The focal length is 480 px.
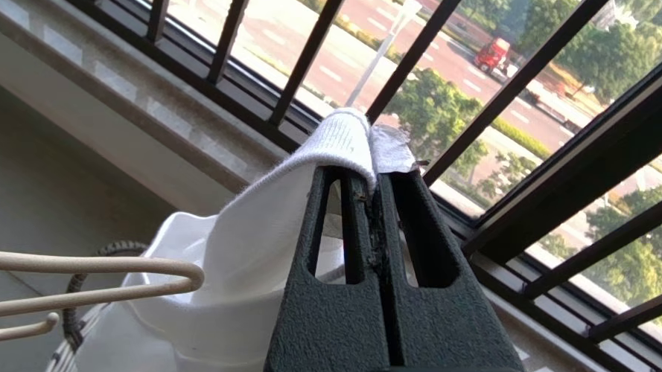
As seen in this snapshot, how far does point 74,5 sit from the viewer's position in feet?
2.708

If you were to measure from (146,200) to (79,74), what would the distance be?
11.33 inches

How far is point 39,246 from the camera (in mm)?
889

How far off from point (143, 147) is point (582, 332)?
82.4 cm

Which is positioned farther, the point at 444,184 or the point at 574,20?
the point at 444,184

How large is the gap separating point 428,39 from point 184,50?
44.2 centimetres

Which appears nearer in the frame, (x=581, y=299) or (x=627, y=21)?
(x=627, y=21)

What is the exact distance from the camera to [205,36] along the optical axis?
82.2 cm

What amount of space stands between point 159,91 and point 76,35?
0.601ft

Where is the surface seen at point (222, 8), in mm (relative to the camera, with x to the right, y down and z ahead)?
(-176, -289, 760)

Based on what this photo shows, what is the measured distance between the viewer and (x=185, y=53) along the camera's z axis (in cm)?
82.6

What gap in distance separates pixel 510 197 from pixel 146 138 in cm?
62.6

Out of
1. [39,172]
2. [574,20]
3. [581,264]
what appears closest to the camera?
[574,20]

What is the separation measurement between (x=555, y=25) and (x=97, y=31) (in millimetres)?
755

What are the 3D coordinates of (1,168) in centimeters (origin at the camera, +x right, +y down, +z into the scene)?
(-65.1, -3.5, 93.3)

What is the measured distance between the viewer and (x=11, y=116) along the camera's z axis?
99.3 centimetres

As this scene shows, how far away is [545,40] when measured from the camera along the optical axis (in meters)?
0.565

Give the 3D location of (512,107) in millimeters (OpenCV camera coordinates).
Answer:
(251, -109, 663)

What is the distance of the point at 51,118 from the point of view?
3.116ft

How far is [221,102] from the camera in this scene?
2.695 ft

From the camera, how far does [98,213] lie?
96.0cm

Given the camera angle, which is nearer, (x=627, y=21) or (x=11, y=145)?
(x=627, y=21)

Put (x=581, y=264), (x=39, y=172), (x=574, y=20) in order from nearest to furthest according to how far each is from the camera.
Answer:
1. (x=574, y=20)
2. (x=581, y=264)
3. (x=39, y=172)
